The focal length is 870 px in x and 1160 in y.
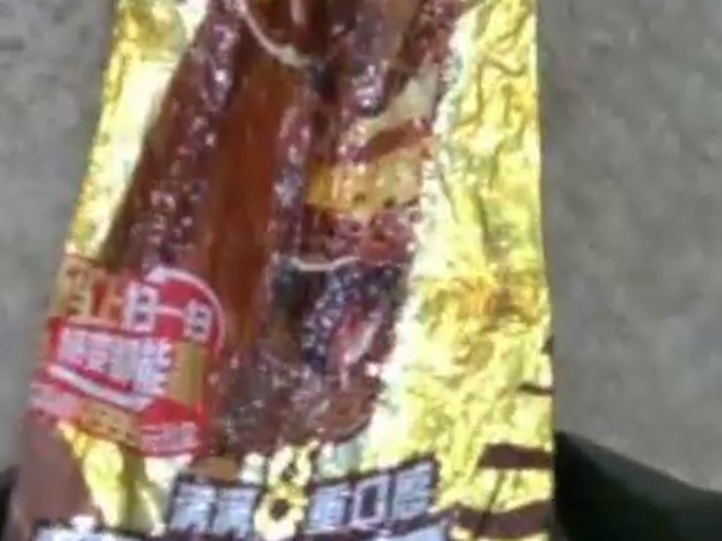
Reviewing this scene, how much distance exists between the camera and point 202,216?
0.419 feet

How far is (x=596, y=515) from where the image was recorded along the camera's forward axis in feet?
0.428

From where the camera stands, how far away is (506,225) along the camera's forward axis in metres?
0.128

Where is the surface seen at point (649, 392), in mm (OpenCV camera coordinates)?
(45, 15, 146)

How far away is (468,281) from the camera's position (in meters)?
0.125

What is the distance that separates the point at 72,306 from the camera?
0.121 metres

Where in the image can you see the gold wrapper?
(301, 399)

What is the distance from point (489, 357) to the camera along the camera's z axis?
0.398 feet

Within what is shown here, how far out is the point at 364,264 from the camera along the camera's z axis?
4.99 inches

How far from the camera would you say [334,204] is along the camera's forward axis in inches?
5.13
